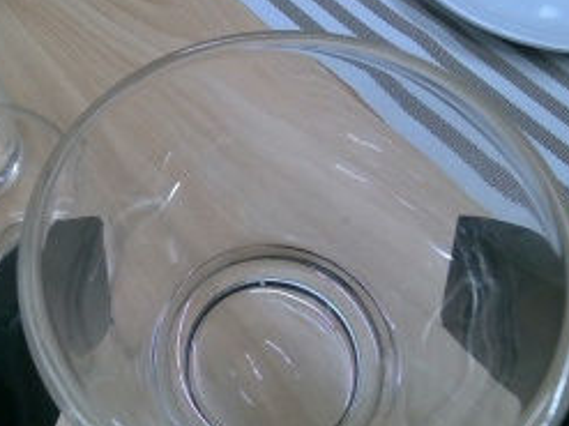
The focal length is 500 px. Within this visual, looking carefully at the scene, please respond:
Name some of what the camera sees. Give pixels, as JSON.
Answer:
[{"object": "glass", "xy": [300, 277]}]

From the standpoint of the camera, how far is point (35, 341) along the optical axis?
67 millimetres

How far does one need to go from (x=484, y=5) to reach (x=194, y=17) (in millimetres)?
181

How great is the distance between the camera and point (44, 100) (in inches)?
10.48

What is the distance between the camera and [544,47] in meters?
0.30

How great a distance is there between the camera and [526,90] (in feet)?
1.00

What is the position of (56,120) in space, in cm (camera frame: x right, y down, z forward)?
(-12.5, -5.0, 26.1)

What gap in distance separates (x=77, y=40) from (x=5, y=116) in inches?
3.34

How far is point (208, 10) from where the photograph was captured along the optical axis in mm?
309

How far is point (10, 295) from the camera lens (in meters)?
0.07

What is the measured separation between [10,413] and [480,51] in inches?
12.57

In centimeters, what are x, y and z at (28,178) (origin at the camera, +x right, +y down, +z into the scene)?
(-13.0, -1.8, 24.2)

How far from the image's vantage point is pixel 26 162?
0.809ft

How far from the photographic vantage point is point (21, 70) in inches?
10.79
